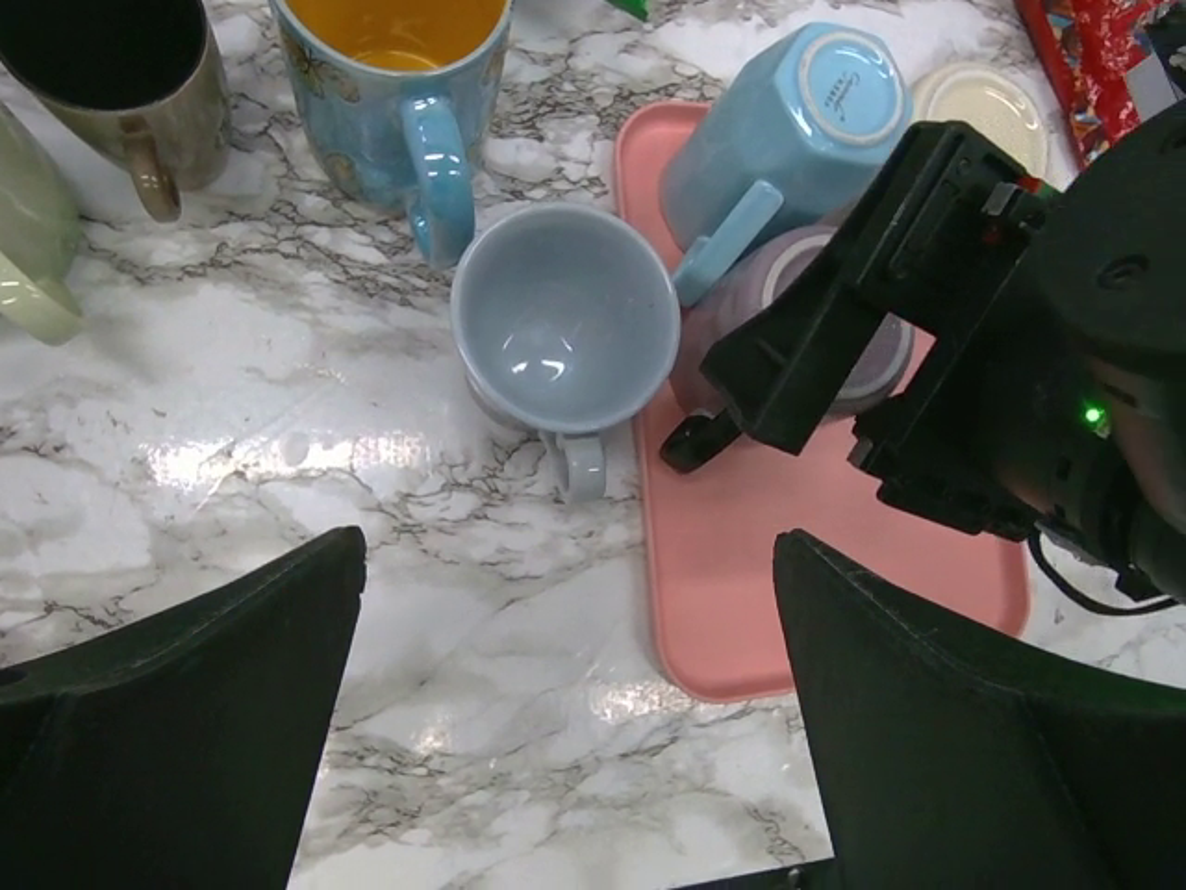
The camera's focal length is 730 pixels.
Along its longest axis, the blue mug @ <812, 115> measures 12 centimeters.
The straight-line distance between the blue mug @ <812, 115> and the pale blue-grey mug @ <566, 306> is 12 centimeters.
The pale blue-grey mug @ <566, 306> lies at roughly 31 centimeters from the camera.
